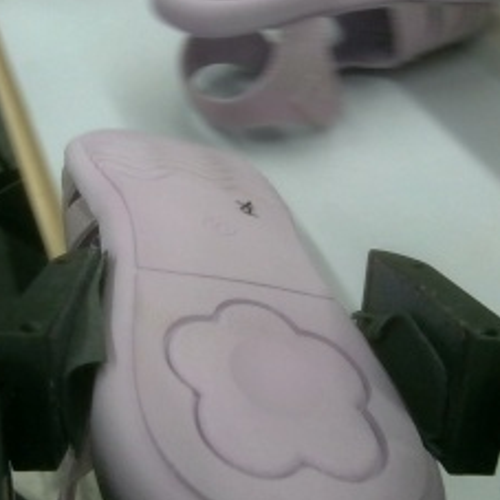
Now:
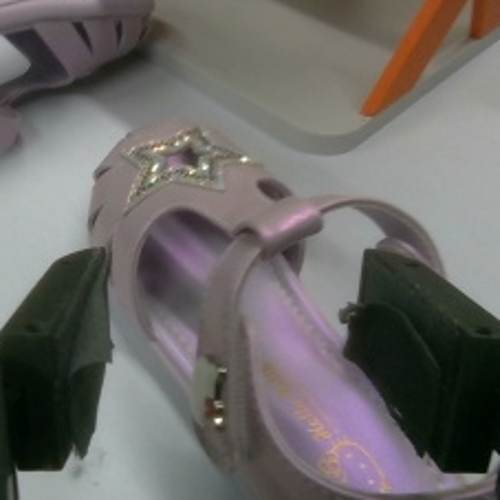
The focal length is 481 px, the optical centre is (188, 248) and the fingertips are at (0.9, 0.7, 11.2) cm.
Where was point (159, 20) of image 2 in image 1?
[497, 12]
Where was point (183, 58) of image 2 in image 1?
out of view
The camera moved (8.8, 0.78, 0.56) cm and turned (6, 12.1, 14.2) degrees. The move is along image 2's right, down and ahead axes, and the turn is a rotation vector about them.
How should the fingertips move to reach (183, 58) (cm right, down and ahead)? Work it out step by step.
In image 1: out of view, so can't triangulate
Estimated depth ≈ 26.8 cm
Right of the camera = (x - centre x) · depth / focal length = (183 - 188) · 26.8 / 481 = -0.3 cm
Down from the camera = (y - centre y) · depth / focal length = (58 - 248) · 26.8 / 481 = -10.6 cm
From the fingertips = (right, down, depth) - fingertips = (-0.3, -10.6, 26.8) - (0.9, 0.7, 11.2) = (-1.2, -11.3, 15.6) cm
Between the fingers? no
